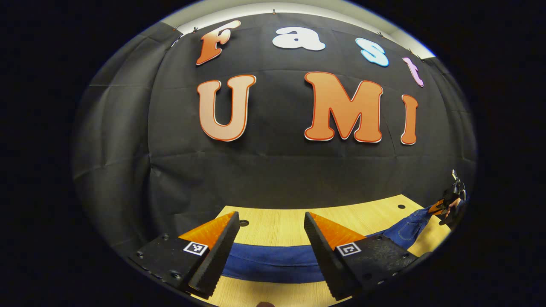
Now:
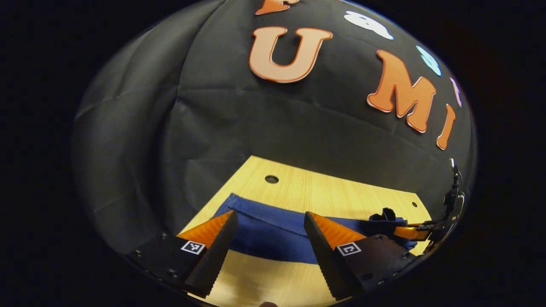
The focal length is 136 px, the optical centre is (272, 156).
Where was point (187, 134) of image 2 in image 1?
[168, 194]
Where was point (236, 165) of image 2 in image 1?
[215, 214]
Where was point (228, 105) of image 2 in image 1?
[193, 167]
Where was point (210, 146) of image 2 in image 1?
[189, 201]
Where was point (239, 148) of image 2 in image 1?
[213, 200]
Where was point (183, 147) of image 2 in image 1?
[168, 205]
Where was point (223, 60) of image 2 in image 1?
[179, 127]
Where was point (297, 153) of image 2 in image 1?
[262, 196]
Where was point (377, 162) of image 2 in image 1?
[342, 185]
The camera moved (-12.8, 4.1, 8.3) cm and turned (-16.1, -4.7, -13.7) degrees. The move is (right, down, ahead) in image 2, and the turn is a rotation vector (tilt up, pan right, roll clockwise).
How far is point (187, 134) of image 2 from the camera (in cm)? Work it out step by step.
Match in image 1: (168, 194)
Lens distortion: too large to triangulate
Depth ≈ 45.1 cm
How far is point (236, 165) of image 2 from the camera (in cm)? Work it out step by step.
Match in image 1: (215, 214)
Lens distortion: too large to triangulate
Depth ≈ 58.7 cm
